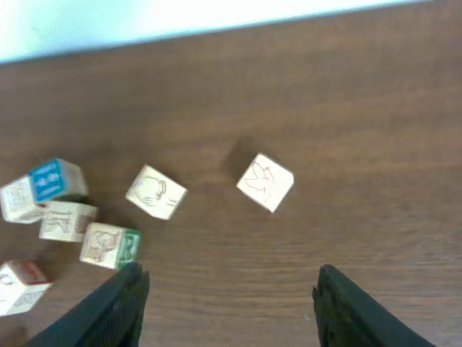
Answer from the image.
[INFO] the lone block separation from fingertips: 15.8 cm
